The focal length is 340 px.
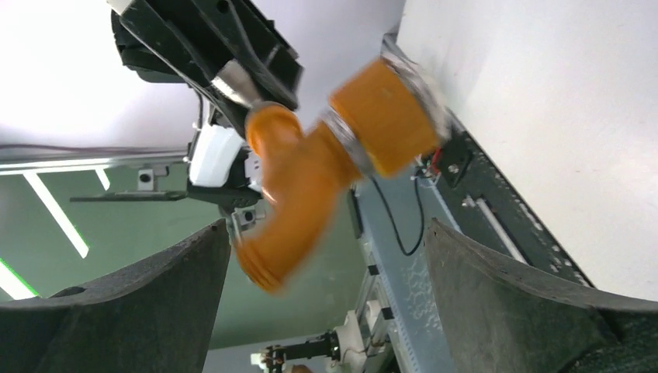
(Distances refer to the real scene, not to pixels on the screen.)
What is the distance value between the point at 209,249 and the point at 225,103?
0.09m

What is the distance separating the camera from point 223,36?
0.19 metres

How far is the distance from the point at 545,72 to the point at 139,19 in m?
0.37

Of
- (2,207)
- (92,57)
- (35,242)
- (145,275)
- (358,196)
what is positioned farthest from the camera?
(35,242)

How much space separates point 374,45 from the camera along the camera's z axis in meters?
0.76

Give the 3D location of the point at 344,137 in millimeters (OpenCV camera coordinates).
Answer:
(4, -16, 106)

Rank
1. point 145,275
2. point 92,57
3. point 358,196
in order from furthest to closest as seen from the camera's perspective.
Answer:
point 358,196 > point 92,57 > point 145,275

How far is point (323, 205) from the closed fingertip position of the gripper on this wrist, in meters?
0.05

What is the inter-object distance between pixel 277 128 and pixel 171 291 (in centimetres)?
8.2

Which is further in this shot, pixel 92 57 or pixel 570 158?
pixel 92 57

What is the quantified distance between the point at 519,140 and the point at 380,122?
34.5 cm

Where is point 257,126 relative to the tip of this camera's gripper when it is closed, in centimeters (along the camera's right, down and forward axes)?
(-3.3, -4.5, 0.5)

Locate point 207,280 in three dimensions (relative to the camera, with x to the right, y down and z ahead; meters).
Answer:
(-0.043, 0.033, 0.117)

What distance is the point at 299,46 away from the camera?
0.73 m

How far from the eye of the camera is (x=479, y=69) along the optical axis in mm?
441

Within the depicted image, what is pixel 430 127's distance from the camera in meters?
0.10

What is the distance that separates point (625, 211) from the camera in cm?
27.6

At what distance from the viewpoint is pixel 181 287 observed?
0.10 metres

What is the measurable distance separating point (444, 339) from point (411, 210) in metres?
0.24

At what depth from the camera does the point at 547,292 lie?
0.07 meters

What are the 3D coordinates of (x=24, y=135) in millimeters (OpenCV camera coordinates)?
(-676, -112, 728)

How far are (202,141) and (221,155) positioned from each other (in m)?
0.04

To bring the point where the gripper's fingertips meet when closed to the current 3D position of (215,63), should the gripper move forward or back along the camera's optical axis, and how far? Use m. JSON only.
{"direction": "forward", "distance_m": 0.057}

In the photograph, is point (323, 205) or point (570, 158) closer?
point (323, 205)

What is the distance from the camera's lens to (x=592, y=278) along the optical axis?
308 millimetres

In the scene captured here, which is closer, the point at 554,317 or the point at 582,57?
the point at 554,317

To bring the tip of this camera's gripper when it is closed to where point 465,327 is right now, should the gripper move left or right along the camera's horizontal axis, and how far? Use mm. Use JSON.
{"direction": "right", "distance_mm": 43}
